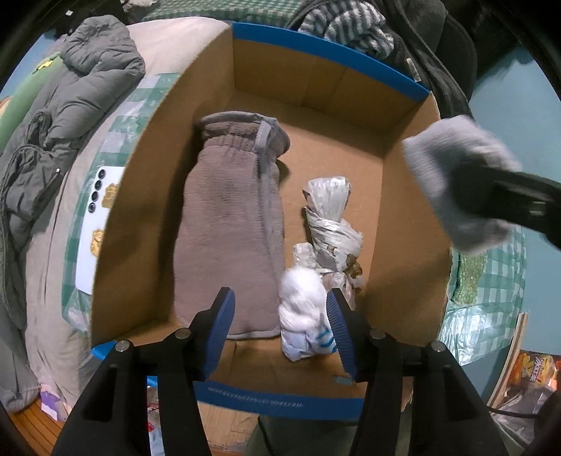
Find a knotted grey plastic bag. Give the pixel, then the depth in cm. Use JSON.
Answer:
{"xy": [329, 218], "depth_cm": 18.8}

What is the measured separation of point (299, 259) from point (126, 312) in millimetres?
164

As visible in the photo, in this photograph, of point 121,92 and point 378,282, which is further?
point 121,92

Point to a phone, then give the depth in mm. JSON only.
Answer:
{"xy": [94, 218], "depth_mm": 186}

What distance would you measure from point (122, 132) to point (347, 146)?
29.8 cm

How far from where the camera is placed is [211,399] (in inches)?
3.60

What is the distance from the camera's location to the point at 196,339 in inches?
2.92

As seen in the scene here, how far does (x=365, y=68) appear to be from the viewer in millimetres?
157

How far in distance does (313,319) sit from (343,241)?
72mm

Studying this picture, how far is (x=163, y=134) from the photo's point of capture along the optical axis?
0.13 meters

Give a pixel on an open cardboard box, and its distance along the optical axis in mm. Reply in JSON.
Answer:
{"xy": [403, 228], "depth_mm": 186}

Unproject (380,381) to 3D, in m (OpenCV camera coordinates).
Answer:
(0.032, 0.046, 0.051)

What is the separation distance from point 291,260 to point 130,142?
0.25m

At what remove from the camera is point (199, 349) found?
70 millimetres

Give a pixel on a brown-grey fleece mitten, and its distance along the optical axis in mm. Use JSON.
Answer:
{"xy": [228, 218], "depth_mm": 175}

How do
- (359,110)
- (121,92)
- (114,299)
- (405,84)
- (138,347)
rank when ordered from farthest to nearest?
(121,92) → (359,110) → (405,84) → (114,299) → (138,347)

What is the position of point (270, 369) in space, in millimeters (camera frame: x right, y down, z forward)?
(-7, 111, 154)

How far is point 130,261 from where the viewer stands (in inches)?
5.11

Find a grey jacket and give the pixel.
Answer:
(70,105)

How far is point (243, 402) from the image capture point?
0.10 metres

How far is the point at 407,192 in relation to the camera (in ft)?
0.62

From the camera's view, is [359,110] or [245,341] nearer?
[245,341]
